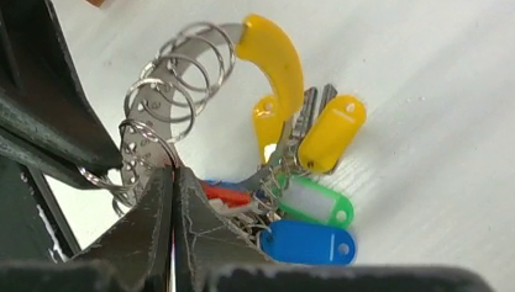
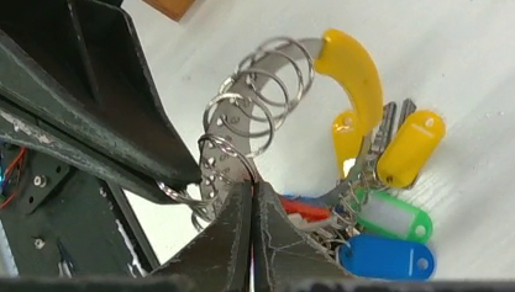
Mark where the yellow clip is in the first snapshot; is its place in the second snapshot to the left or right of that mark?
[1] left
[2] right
2
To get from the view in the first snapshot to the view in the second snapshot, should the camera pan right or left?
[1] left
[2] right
1
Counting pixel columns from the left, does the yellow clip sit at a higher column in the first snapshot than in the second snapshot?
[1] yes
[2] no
2
